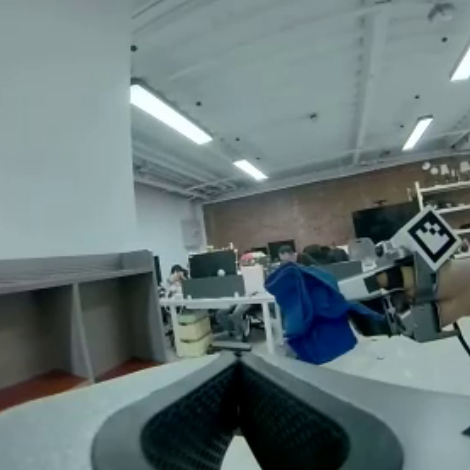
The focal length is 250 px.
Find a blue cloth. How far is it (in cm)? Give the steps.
Pixel: (307, 294)
Endpoints: (274, 271), (350, 347)
Apparent size = sqrt((350 - 274)^2 + (347 - 271)^2) = 107 px
Actual size: about 13.1 cm
Depth = focal length * actual size / apparent size = 250 * 13.1 / 107 = 30.6 cm
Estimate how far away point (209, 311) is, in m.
3.41
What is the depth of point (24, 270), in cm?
46.7
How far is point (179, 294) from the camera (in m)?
3.04
